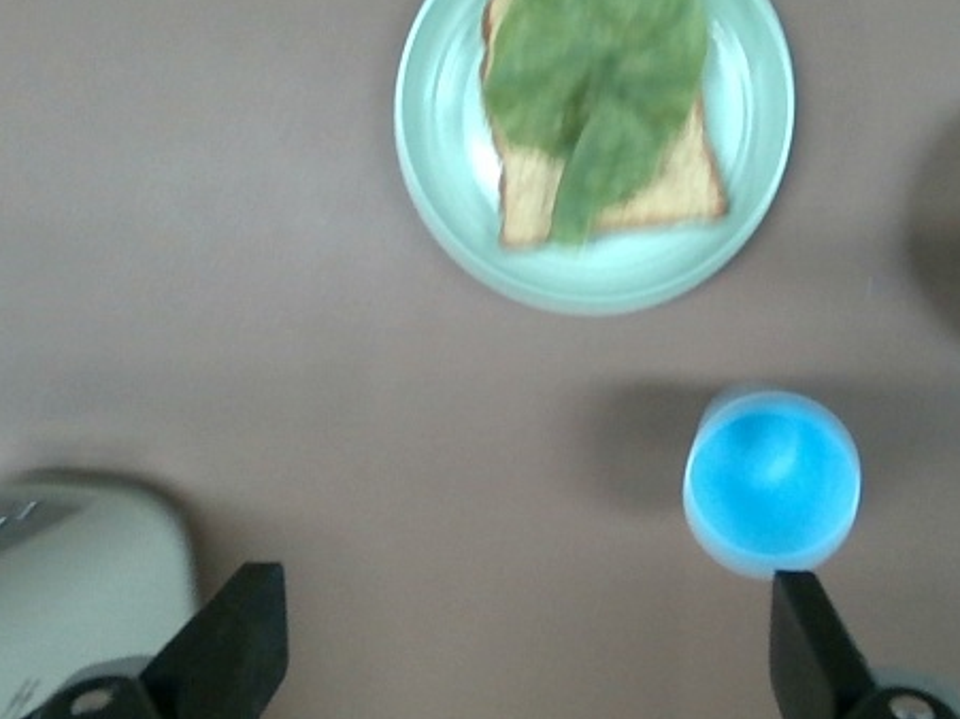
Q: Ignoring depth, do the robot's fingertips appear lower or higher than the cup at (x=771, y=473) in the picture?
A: Lower
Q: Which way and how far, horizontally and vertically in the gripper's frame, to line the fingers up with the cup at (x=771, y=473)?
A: Right 11.1 cm; down 5.2 cm
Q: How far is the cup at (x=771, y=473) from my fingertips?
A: About 29.7 cm
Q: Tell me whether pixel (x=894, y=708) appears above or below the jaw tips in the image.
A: Below
